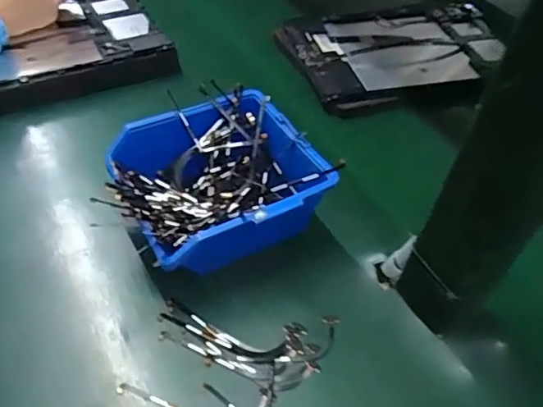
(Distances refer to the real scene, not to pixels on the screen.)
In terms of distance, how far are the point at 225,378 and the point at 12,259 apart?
168mm

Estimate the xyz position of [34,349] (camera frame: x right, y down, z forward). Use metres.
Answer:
(-0.141, 0.087, 0.311)

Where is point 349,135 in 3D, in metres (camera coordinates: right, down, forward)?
(0.073, -0.063, 0.483)

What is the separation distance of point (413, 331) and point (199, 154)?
193mm

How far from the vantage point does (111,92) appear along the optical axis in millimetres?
481

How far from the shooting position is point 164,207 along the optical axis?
33.3 cm

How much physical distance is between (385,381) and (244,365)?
3.35 inches

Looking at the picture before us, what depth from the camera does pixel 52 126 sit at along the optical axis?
0.450m

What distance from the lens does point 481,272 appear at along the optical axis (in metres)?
0.285

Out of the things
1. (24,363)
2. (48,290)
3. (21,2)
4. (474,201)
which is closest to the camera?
(474,201)

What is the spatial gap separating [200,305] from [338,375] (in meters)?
0.097

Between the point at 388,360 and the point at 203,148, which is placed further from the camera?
the point at 203,148

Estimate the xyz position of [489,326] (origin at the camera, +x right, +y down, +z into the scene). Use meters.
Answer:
(0.139, 0.078, 0.331)

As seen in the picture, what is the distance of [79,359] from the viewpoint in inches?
12.06

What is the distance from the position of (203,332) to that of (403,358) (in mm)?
124

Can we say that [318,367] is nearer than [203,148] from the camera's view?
Yes

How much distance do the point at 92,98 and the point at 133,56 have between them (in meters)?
0.054

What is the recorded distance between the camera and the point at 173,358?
311 millimetres

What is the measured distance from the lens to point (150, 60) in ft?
1.579

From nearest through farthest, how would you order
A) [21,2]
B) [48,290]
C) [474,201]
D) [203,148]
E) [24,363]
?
1. [474,201]
2. [24,363]
3. [48,290]
4. [203,148]
5. [21,2]

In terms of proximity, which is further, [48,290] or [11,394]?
[48,290]

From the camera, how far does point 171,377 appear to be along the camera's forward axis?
0.302m

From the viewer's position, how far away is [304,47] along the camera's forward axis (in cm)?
54.2
